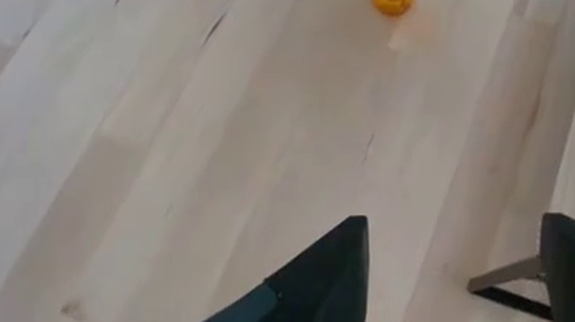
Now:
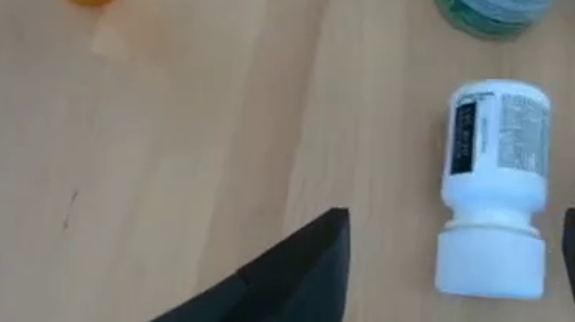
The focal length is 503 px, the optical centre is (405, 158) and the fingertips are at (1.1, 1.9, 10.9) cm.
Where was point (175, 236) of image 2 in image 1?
[432, 174]
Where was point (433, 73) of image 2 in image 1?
out of view
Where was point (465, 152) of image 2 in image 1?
out of view
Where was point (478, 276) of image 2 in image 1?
out of view
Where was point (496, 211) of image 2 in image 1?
out of view
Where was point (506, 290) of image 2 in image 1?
out of view
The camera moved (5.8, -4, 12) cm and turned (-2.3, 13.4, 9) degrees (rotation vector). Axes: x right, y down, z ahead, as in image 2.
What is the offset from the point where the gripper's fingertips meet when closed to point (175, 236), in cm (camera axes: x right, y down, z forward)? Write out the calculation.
Same point in image 1: (432, 174)
Lens distortion: small
With the camera's turn undone = (432, 174) rotated by (2.3, -13.4, -9) degrees = (314, 159)
Shift in x = 314 − 175 = 139 px
Pixels from centre = 314 − 405 = -91 px
Depth = (focal length × move right − pixels from centre × move ahead) / shift = (503 × 5.8 − (-91) × 12) / 139 = (2917.4 − (-1092)) / 139 = 4009.4 / 139 = 28.8 cm
Right of the camera = (x − centre x) × depth / focal length = (175 − 405) × 28.8 / 503 = -13.2 cm
Down from the camera = (y − centre y) × depth / focal length = (236 − 158) × 28.8 / 503 = 4.5 cm
Offset = (right, down, depth) − fingertips = (-13.2, 4.5, 28.8) − (1.1, 1.9, 10.9) = (-14.3, 2.6, 17.9) cm
If I closed now, would that point be between the fingertips? no
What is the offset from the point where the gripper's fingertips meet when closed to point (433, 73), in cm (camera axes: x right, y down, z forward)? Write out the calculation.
Same point in image 1: out of view, so can't triangulate
Estimated depth ≈ 19.2 cm
Right of the camera = (x − centre x) × depth / focal length = (433 − 405) × 19.2 / 503 = 1.1 cm
Down from the camera = (y − centre y) × depth / focal length = (73 − 158) × 19.2 / 503 = -3.2 cm
Offset = (right, down, depth) − fingertips = (1.1, -3.2, 19.2) − (1.1, 1.9, 10.9) = (0.0, -5.1, 8.3) cm
If I closed now, would that point be between the fingertips? no
